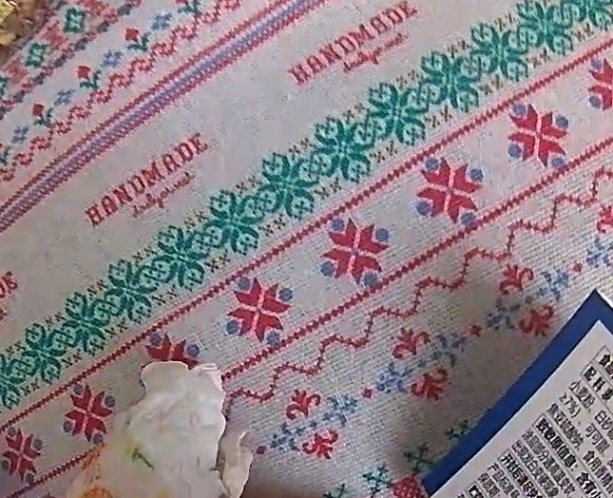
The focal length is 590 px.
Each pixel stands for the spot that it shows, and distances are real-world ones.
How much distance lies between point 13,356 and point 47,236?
38mm

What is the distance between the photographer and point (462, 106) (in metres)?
0.14

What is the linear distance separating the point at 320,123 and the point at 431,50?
0.118 ft

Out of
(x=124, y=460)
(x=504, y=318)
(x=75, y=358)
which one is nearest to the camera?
(x=124, y=460)

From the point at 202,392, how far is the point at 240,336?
0.084ft

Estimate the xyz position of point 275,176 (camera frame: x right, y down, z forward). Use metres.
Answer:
(-0.007, -0.018, 0.149)

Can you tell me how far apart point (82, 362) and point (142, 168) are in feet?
0.19

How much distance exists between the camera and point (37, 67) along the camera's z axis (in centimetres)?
17.2

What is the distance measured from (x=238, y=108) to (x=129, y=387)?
0.08 meters

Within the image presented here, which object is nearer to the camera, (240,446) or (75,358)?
(240,446)

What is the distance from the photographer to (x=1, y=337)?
157 millimetres

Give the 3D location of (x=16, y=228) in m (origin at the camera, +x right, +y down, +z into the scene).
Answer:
(-0.087, -0.009, 0.163)

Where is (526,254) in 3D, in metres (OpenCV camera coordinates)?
(0.052, -0.001, 0.131)

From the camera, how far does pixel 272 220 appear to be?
14.7 centimetres

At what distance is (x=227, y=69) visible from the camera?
6.20 inches

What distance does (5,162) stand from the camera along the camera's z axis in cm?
16.8

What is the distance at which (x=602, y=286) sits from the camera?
126mm

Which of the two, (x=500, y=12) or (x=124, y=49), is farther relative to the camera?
(x=124, y=49)

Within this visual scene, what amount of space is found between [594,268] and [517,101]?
0.141 ft

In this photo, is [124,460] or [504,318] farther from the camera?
[504,318]

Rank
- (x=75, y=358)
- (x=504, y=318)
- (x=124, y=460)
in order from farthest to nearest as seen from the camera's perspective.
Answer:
1. (x=75, y=358)
2. (x=504, y=318)
3. (x=124, y=460)

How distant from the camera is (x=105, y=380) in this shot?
14.8 cm

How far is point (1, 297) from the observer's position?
0.16 m
